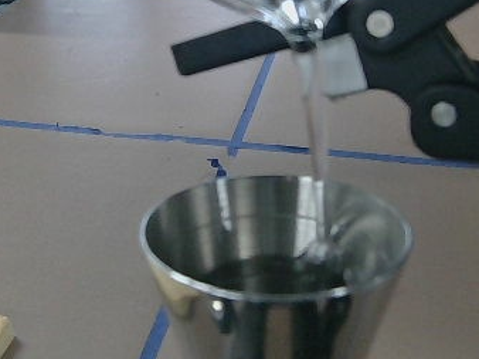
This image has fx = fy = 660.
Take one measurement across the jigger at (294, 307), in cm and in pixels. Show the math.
Physical span ≈ 5.7 cm
Edge pixels: (167, 307), (384, 307)
Span in pixels = 384 - 167 = 217 px
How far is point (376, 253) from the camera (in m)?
0.192
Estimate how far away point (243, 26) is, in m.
0.136
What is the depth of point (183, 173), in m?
0.557
